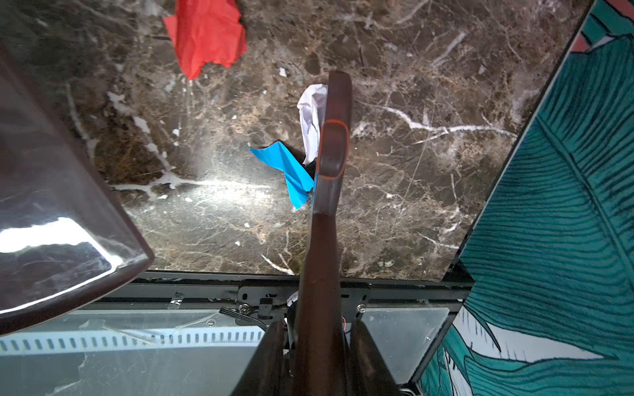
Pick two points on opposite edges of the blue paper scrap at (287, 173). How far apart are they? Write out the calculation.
Actual size ≈ 7.0 cm
Edges: (267, 147), (307, 197)
Size in the image = √((307 − 267)² + (197 − 147)²) = 64 px
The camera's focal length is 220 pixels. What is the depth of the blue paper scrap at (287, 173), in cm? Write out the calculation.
Distance from the camera = focal length × actual size ÷ size in the image = 220 × 7.0 ÷ 64 = 24.1 cm
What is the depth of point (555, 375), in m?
0.290
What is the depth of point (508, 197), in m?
0.366
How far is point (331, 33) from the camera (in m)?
0.206
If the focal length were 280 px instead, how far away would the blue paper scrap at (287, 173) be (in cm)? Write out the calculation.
Distance from the camera = focal length × actual size ÷ size in the image = 280 × 7.0 ÷ 64 = 30.6 cm
